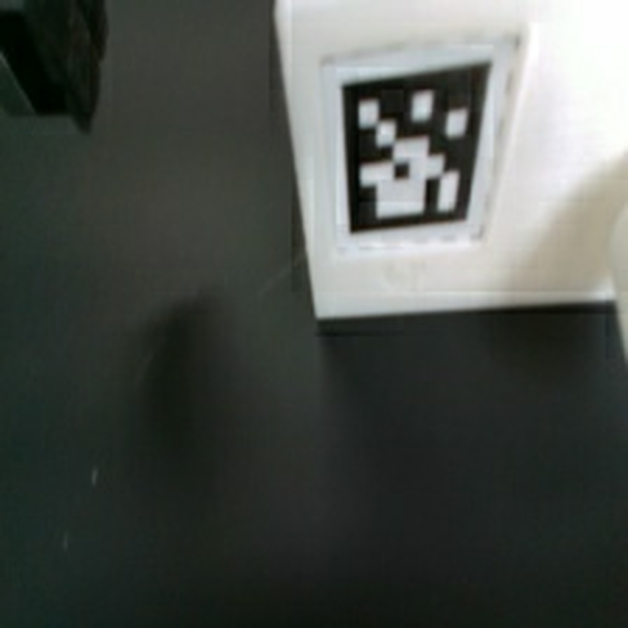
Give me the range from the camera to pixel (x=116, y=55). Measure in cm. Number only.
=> 12.3
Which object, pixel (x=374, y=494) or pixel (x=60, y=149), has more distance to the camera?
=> pixel (x=60, y=149)
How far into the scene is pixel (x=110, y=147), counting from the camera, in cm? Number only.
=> 11.4
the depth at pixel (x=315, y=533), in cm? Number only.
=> 7.9
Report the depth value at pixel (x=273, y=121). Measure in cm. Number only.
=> 10.7
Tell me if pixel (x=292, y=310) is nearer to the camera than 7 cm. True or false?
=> false
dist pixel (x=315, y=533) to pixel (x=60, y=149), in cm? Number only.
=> 8.9
